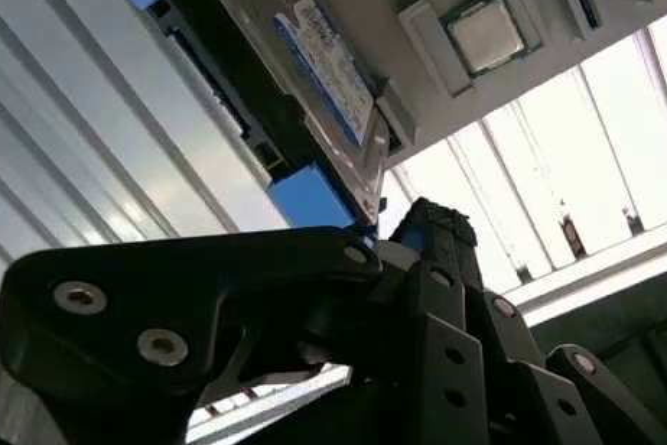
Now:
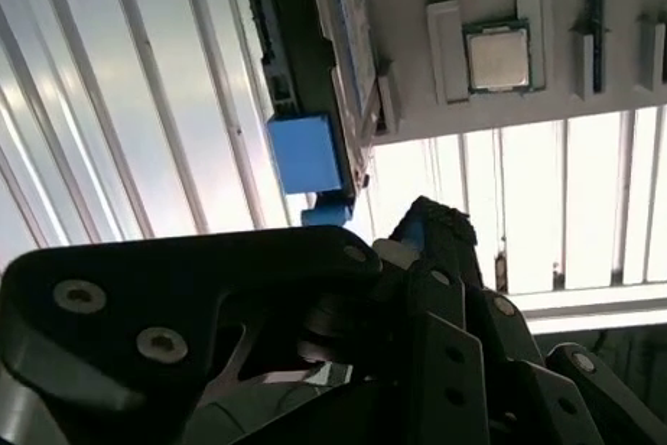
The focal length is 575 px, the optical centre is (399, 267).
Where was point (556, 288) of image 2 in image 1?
[635, 233]
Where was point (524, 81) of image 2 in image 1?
[519, 46]
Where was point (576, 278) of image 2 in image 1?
[652, 216]
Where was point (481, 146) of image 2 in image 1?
[504, 122]
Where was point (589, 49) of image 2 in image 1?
out of view
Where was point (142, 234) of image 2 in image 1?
hidden
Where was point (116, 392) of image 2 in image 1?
on the gripper
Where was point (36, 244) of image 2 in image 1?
hidden
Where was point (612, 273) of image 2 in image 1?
out of view
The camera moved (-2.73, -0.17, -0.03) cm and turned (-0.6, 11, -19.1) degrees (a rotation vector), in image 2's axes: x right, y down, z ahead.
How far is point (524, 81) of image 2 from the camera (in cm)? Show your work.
Match in image 1: (519, 46)
Lens distortion: small
With the camera's turn undone = (519, 46) rotated by (0.6, -11, 19.1) degrees = (473, 79)
Disparity in x = 473 - 524 = -51 px
Pixels from centre = 473 - 399 = 74 px
Depth = (focal length * move right - pixels from centre * move ahead) / disparity = (575 * (-2.73) - 74 * (-0.03)) / (-51) = (-1569.75 - (-2.22)) / (-51) = -1567.53 / (-51) = 30.7 cm
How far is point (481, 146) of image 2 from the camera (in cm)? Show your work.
Match in image 1: (504, 122)
Lens distortion: small
With the camera's turn undone = (504, 122) rotated by (0.6, -11, 19.1) degrees = (436, 143)
Disparity in x = 436 - 481 = -45 px
Pixels from centre = 436 - 399 = 37 px
Depth = (focal length * move right - pixels from centre * move ahead) / disparity = (575 * (-2.73) - 37 * (-0.03)) / (-45) = (-1569.75 - (-1.11)) / (-45) = -1568.64 / (-45) = 34.9 cm
